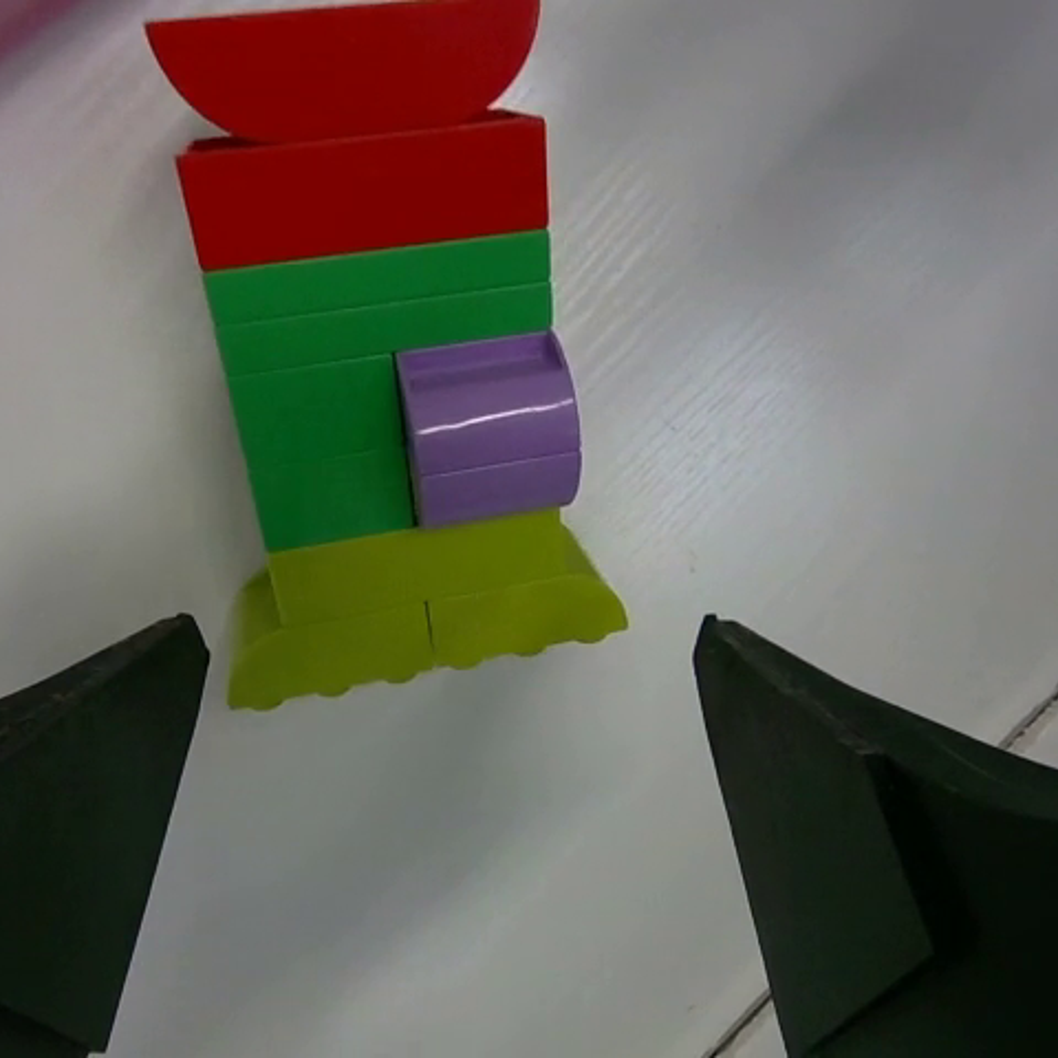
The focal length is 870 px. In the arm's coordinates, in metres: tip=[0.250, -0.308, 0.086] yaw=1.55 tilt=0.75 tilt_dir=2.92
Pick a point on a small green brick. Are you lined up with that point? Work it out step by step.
Small green brick: pixel (322, 285)
Where the gripper would land if lowered vertically: (417, 589)
Offset right in the picture ≈ -0.018 m
Offset up in the picture ≈ 0.062 m
Picture right, in the arm's axes = (cos(yaw), sin(yaw)) = (cos(1.55), sin(1.55)) = (0.021, 1.000)
Picture up, in the arm's axes = (-sin(yaw), cos(yaw)) = (-1.000, 0.021)
Move = offset right * picture right + offset up * picture up = -0.018 * (0.021, 1.000) + 0.062 * (-1.000, 0.021) = (-0.062, -0.017) m
New position = tip + move = (0.250, -0.308) + (-0.062, -0.017) = (0.188, -0.325) m
Length of the move = sqrt((-0.062)^2 + (-0.017)^2) = 0.064 m
Lined up (within 0.02 m)? 0.064 >= 0.02, so no
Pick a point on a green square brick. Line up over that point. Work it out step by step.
Green square brick: pixel (347, 497)
Where the gripper would land if lowered vertically: (417, 589)
Offset right in the picture ≈ -0.014 m
Offset up in the picture ≈ 0.022 m
Picture right, in the arm's axes = (cos(yaw), sin(yaw)) = (cos(1.55), sin(1.55)) = (0.021, 1.000)
Picture up, in the arm's axes = (-sin(yaw), cos(yaw)) = (-1.000, 0.021)
Move = offset right * picture right + offset up * picture up = -0.014 * (0.021, 1.000) + 0.022 * (-1.000, 0.021) = (-0.022, -0.014) m
New position = tip + move = (0.250, -0.308) + (-0.022, -0.014) = (0.228, -0.322) m
Length of the move = sqrt((-0.022)^2 + (-0.014)^2) = 0.026 m
Lined up before moving (within 0.02 m)? 0.026 >= 0.02, so no
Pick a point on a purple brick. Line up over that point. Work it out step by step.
Purple brick: pixel (483, 402)
Where the gripper would land if lowered vertically: (417, 589)
Offset right in the picture ≈ 0.010 m
Offset up in the picture ≈ 0.040 m
Picture right, in the arm's axes = (cos(yaw), sin(yaw)) = (cos(1.55), sin(1.55)) = (0.021, 1.000)
Picture up, in the arm's axes = (-sin(yaw), cos(yaw)) = (-1.000, 0.021)
Move = offset right * picture right + offset up * picture up = 0.010 * (0.021, 1.000) + 0.040 * (-1.000, 0.021) = (-0.040, 0.011) m
New position = tip + move = (0.250, -0.308) + (-0.040, 0.011) = (0.210, -0.297) m
Length of the move = sqrt((-0.040)^2 + 0.011^2) = 0.041 m
Lined up before moving (within 0.02 m)? 0.041 >= 0.02, so no
